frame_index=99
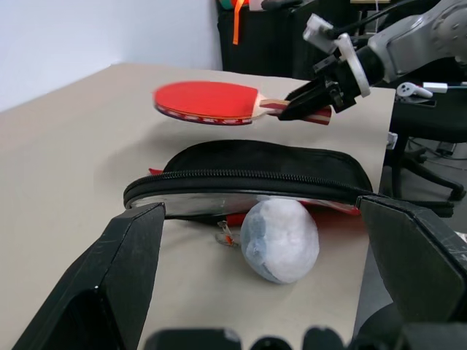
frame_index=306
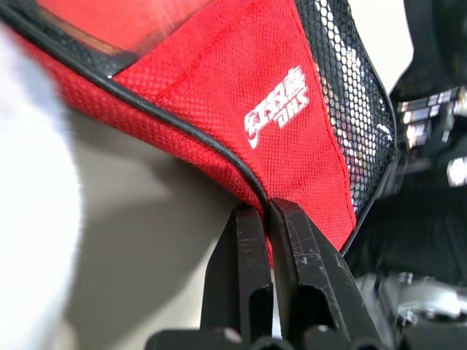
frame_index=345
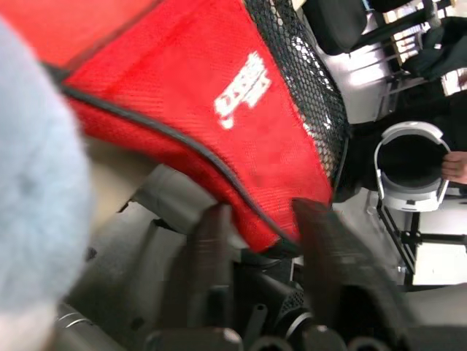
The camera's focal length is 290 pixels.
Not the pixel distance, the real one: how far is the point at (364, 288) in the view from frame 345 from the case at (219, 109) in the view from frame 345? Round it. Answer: 4 inches.
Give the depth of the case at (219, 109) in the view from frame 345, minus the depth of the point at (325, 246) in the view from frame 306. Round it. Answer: 2 inches.
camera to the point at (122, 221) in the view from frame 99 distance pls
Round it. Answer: 3 inches.
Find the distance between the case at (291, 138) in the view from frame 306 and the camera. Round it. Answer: 5 inches.
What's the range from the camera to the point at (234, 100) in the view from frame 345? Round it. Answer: 5 inches.
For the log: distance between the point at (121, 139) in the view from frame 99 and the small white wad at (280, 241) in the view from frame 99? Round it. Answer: 14 inches.
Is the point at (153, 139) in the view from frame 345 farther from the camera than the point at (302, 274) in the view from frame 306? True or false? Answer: True.
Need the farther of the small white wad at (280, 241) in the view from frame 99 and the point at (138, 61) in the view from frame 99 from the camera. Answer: The point at (138, 61) in the view from frame 99.
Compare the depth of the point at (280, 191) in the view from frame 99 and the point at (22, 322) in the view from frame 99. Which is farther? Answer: The point at (22, 322) in the view from frame 99.
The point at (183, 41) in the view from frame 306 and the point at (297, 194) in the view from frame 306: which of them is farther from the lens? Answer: The point at (297, 194) in the view from frame 306.
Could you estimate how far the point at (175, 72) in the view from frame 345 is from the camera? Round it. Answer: 4 inches.
